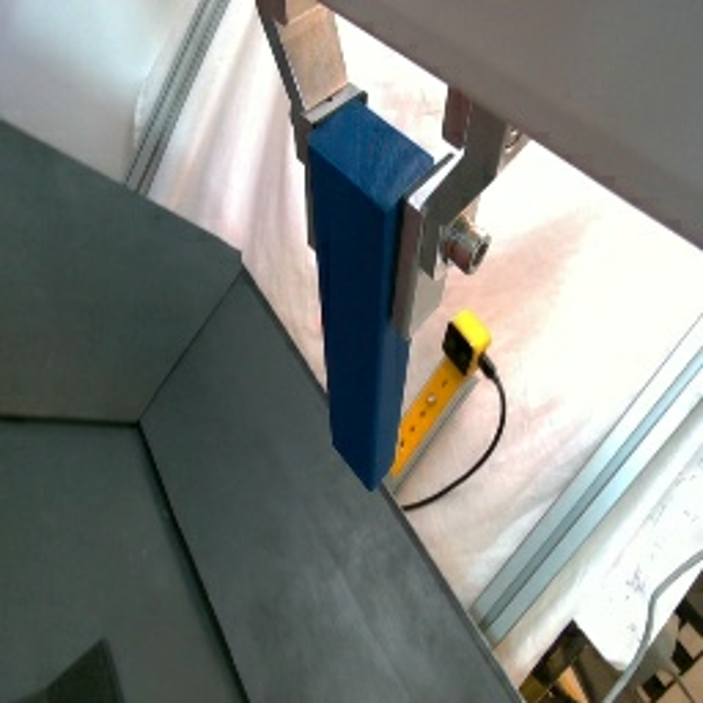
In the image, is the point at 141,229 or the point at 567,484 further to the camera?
the point at 141,229

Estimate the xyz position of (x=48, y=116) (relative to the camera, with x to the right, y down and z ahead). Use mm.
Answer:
(-598, -362, 863)

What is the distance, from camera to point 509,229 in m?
0.564

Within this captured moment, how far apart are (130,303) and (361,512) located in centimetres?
32.4

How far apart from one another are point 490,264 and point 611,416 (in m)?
0.199

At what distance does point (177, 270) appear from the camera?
21.95 inches

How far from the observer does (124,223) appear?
499 mm

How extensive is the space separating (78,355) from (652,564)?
2.023 feet

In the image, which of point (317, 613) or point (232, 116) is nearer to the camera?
point (317, 613)

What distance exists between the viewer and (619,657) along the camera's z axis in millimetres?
428

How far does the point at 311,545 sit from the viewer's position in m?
0.455

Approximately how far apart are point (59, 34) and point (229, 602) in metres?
0.880

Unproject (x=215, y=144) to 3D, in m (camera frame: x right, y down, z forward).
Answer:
(-0.259, -0.321, 0.870)

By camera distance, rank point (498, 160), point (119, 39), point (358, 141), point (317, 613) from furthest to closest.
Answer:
point (119, 39) → point (317, 613) → point (358, 141) → point (498, 160)

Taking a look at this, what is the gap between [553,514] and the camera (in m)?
0.456

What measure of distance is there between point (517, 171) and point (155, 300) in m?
0.487

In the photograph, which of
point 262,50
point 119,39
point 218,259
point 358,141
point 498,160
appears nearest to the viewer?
point 498,160

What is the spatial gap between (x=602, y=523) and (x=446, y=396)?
190 mm

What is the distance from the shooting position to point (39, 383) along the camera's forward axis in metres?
0.425

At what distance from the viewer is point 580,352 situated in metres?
0.498

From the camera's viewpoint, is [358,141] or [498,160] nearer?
[498,160]

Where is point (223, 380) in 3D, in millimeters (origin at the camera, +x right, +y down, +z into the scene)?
(-152, 25, 549)

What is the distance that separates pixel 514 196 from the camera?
1.863ft
